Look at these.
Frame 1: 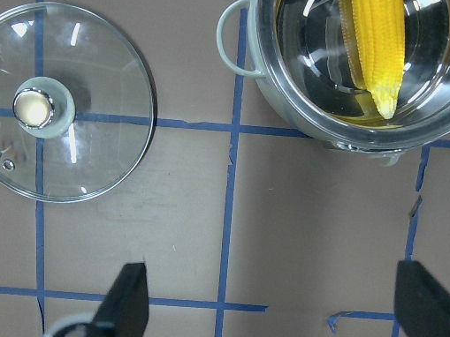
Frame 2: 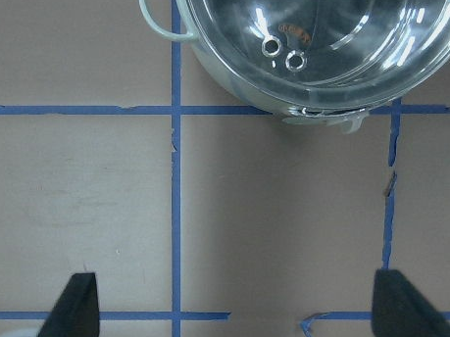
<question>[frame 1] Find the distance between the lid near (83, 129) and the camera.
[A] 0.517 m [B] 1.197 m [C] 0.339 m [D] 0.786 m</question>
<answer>A</answer>
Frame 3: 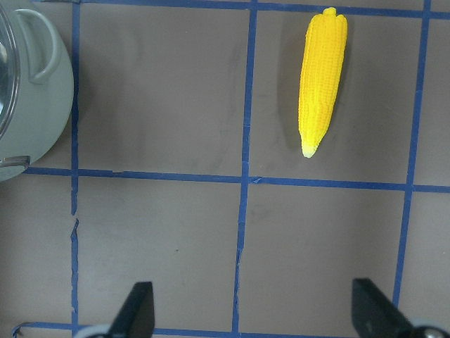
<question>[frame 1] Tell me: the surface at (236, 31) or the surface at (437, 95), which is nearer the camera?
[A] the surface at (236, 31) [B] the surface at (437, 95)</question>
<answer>B</answer>
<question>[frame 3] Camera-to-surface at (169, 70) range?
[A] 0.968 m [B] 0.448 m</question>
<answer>B</answer>
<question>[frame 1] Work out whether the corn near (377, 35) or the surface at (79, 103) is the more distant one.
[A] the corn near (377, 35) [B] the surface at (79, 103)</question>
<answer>B</answer>
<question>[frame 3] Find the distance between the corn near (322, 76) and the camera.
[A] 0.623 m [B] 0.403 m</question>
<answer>B</answer>
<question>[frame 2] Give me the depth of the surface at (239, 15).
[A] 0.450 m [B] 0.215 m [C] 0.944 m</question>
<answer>A</answer>
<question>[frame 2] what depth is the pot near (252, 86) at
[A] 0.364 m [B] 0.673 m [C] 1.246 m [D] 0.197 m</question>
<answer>A</answer>
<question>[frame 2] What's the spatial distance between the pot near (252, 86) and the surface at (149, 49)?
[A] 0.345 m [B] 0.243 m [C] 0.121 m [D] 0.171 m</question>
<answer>D</answer>
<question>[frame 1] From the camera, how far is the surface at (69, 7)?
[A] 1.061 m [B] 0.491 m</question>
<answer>B</answer>
